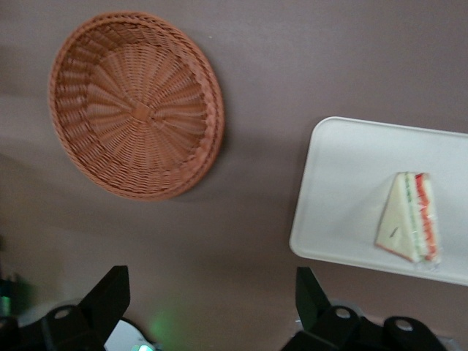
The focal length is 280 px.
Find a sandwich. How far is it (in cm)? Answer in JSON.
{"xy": [411, 217], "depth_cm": 43.7}
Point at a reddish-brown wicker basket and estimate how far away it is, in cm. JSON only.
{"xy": [134, 102], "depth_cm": 48.4}
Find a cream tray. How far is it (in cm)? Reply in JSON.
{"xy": [343, 191], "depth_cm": 49.6}
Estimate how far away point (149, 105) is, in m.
0.482
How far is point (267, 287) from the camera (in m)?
0.584
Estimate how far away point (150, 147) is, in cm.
50.7
